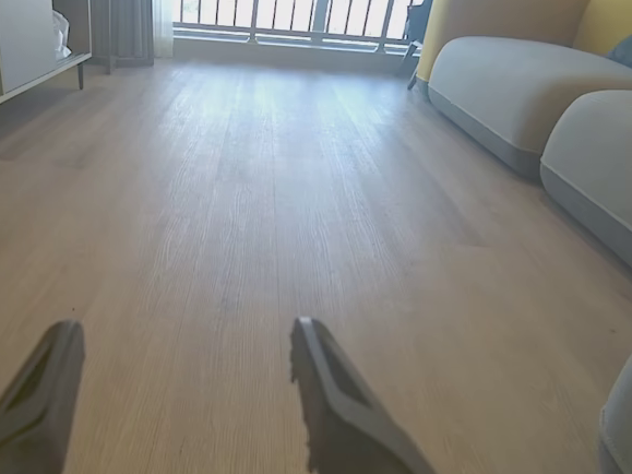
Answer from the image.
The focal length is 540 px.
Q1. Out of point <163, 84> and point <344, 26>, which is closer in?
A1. point <163, 84>

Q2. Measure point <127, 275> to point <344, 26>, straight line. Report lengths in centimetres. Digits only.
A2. 283

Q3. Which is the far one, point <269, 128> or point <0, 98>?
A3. point <269, 128>

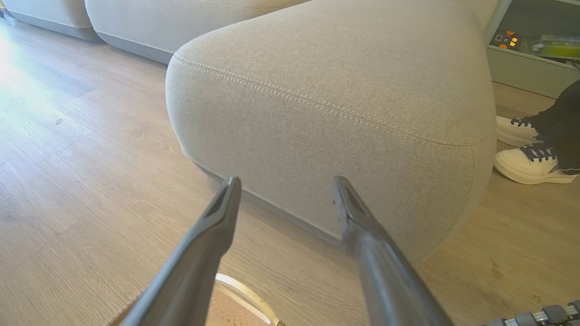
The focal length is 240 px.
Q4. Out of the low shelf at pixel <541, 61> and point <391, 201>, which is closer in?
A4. point <391, 201>

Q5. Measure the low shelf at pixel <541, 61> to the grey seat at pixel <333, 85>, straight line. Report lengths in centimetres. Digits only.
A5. 144

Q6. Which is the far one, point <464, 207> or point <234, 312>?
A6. point <234, 312>

